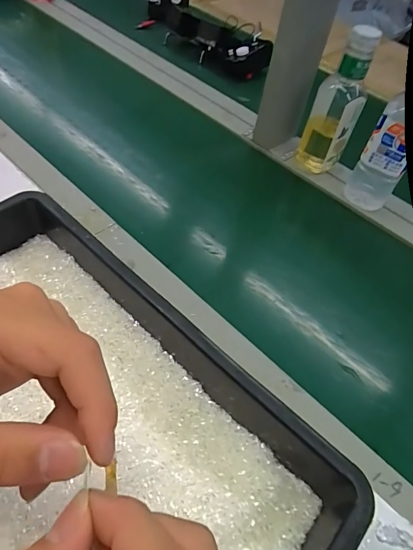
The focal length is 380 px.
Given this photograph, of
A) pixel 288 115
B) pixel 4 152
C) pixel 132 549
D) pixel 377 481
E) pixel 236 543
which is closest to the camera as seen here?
pixel 132 549

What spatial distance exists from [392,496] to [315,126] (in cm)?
52.1

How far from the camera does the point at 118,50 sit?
77.6 cm

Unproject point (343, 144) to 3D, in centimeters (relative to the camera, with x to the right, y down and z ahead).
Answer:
(21.7, -20.6, 59.8)

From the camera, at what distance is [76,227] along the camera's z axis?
0.37 m

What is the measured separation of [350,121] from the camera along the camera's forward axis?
22.17 inches

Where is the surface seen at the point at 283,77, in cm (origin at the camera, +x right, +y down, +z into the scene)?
(12.3, -31.6, 60.5)

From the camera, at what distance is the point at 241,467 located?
0.31 m

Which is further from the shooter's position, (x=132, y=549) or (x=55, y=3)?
(x=55, y=3)

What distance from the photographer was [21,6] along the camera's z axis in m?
0.95

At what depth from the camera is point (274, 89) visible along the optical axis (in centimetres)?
61.9

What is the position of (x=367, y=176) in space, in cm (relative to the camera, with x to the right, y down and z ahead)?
(23.5, -14.3, 55.1)

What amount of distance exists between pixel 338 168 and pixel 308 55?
18.0 centimetres

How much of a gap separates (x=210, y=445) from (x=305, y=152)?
20.30 inches

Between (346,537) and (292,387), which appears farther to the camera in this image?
(292,387)

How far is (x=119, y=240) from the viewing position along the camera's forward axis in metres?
0.50

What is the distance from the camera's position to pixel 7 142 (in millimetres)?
584

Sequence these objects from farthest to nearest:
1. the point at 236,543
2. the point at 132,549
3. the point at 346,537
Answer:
the point at 236,543, the point at 346,537, the point at 132,549

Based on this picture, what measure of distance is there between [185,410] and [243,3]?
1.13 meters

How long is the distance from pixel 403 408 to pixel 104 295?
1.45 m

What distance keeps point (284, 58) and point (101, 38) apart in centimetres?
44.5

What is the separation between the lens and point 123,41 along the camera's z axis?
0.77 m

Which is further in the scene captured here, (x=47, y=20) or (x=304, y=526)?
(x=47, y=20)
